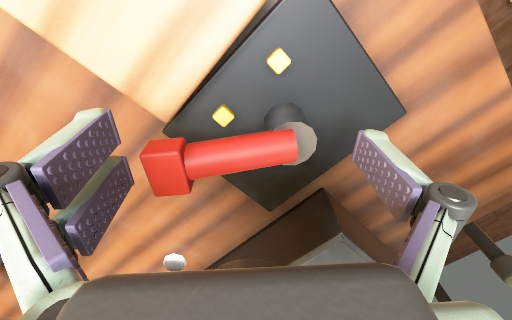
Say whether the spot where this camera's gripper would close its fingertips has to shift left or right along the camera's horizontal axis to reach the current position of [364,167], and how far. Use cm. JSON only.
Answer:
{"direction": "right", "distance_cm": 6.1}

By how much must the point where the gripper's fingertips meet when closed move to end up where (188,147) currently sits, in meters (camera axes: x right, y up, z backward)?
(-0.031, 0.000, -0.011)

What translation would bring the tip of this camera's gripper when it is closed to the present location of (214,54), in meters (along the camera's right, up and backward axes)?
(-0.016, 0.052, -0.009)

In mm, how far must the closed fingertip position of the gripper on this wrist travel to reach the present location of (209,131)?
63

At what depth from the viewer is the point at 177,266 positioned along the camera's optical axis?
0.083 ft

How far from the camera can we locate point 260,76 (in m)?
0.167

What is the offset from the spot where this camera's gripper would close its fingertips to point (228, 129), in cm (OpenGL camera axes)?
(-1.3, 1.6, -5.4)

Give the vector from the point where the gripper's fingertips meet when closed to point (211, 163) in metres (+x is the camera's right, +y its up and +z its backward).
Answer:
(-0.018, -0.009, -0.009)

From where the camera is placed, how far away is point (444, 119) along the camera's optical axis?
0.668 feet

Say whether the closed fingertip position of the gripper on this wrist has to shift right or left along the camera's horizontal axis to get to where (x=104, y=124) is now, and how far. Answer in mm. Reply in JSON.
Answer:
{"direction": "left", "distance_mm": 60}

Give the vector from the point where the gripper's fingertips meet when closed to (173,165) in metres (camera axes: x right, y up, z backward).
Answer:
(-0.037, -0.010, -0.003)

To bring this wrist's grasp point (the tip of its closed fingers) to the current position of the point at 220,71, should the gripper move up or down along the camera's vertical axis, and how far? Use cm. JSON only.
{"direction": "up", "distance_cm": 5.1}

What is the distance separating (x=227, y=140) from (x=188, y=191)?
0.037m

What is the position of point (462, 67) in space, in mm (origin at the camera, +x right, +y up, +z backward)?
(149, 67, -182)

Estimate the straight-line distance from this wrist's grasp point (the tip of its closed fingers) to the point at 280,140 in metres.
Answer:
0.026

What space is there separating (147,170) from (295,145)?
8.4 cm

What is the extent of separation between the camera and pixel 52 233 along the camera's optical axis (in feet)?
0.185

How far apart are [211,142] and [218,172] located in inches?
0.70

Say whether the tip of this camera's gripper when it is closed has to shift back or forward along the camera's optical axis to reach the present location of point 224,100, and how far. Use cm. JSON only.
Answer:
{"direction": "forward", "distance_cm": 4.2}

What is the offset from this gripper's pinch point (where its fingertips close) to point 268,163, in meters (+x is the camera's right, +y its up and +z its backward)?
(0.015, -0.009, -0.018)
